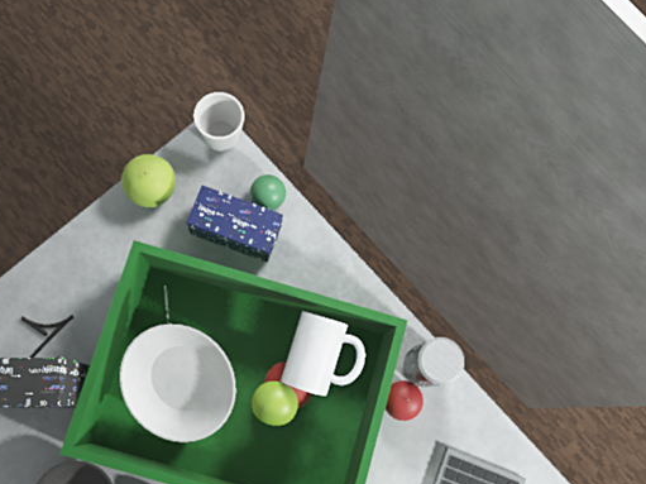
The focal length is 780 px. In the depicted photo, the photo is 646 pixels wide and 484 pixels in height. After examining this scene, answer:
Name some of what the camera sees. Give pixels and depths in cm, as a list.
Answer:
- cup (219, 120): 125.8 cm
- ball (268, 191): 119.0 cm
- box (234, 223): 115.3 cm
- plate (177, 383): 108.0 cm

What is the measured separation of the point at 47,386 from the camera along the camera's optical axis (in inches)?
37.84

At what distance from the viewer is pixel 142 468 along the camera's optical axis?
1.029 metres

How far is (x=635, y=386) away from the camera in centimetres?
145.5

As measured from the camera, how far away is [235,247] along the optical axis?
1192 millimetres

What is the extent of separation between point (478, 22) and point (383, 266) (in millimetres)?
1199

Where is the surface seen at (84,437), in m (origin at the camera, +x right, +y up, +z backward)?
(-0.330, -0.271, -1.082)

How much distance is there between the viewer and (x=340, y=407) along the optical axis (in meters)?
1.182

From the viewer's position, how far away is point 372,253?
218.7cm

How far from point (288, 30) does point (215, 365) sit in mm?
1478

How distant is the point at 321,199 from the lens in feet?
7.246

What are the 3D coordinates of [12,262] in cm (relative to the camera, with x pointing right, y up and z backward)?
(-83.0, -5.4, -210.0)

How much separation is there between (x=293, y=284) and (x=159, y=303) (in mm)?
206

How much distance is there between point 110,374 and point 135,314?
10.1cm

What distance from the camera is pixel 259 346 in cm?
119.2
